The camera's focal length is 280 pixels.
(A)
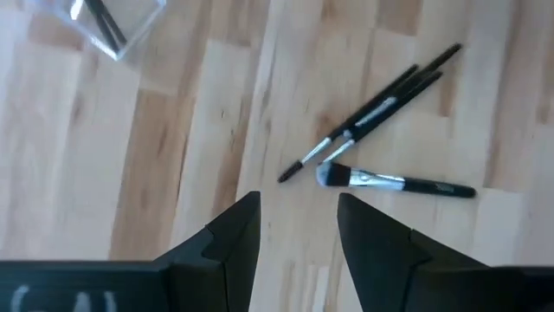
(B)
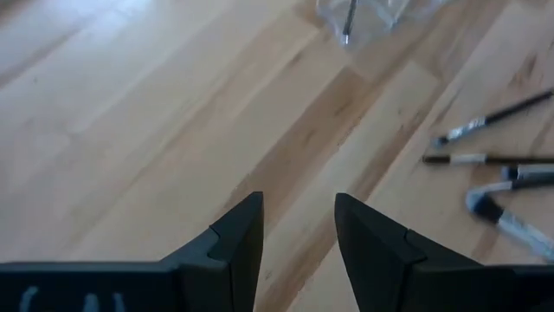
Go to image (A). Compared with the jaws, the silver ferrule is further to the right in the image.
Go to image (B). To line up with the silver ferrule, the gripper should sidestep right.
